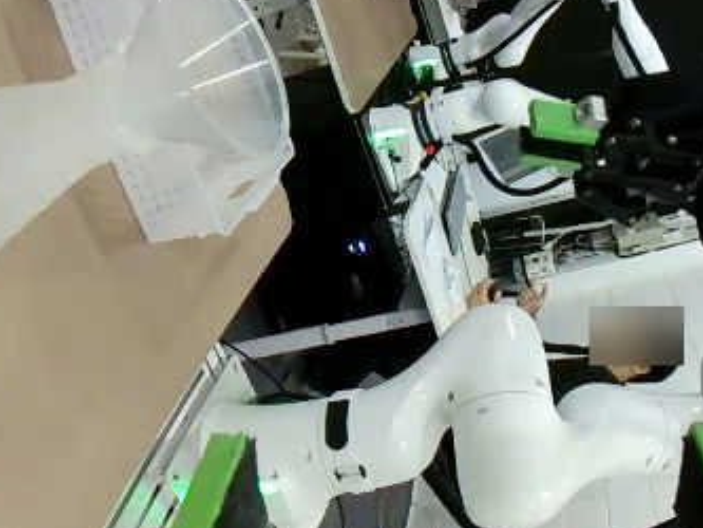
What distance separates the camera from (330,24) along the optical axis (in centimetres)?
167.5

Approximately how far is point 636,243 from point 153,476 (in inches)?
170.12

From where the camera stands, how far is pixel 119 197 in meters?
0.598

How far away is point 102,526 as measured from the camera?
48.0 centimetres

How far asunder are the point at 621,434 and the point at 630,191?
364mm

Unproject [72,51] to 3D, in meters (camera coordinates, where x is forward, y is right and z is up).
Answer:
(0.561, -0.223, 0.162)

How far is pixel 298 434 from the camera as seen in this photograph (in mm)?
811

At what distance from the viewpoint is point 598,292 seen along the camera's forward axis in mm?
4348

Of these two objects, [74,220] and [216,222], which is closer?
[74,220]

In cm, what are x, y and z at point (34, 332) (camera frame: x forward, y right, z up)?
(47.0, -20.8, -4.5)

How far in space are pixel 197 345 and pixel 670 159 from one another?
1.404 feet

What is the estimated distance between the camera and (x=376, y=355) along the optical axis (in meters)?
2.865

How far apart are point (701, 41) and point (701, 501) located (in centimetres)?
466.6

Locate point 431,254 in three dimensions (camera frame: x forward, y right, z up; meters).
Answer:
(2.003, 0.209, 0.025)

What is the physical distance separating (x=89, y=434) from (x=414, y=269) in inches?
62.44

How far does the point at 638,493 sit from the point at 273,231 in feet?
9.202

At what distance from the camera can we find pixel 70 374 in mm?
496

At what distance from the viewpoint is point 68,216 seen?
53.2 centimetres

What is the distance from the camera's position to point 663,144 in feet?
1.305
